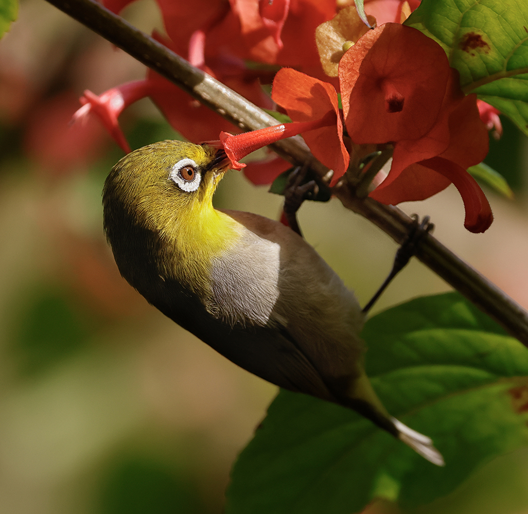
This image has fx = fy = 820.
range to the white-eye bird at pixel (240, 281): 17.7 centimeters
